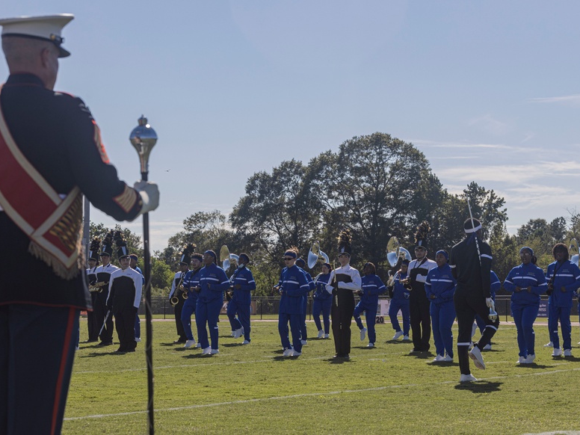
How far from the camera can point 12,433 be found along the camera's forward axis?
3716mm

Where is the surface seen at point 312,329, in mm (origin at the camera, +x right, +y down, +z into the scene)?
(778, 3941, 32289)

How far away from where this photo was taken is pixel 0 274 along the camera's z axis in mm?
3797

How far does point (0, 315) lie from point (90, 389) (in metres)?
8.33

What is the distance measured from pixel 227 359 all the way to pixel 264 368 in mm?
2570

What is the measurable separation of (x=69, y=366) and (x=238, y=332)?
21.8m

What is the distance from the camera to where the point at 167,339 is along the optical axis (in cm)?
2538

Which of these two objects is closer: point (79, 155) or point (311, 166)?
point (79, 155)

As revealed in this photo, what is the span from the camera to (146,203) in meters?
4.20

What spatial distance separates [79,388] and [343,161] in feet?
208

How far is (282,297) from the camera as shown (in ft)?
61.7

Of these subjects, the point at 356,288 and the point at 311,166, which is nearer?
the point at 356,288

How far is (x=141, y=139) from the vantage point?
4.90 meters

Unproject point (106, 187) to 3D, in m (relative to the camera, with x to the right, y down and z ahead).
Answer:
(-0.78, -0.13, 3.89)

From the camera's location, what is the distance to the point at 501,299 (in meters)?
47.1

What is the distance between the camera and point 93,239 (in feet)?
83.7

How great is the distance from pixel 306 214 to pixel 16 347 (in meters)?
75.2

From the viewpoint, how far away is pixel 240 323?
2527 cm

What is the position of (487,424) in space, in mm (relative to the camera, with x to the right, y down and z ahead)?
(1836, 1919, 8515)

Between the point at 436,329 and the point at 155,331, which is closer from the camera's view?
the point at 436,329

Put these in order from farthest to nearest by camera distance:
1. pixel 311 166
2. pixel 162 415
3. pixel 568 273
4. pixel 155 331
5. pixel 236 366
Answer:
pixel 311 166 → pixel 155 331 → pixel 568 273 → pixel 236 366 → pixel 162 415

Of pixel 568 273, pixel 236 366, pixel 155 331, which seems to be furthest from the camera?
pixel 155 331

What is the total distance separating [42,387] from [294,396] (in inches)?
292
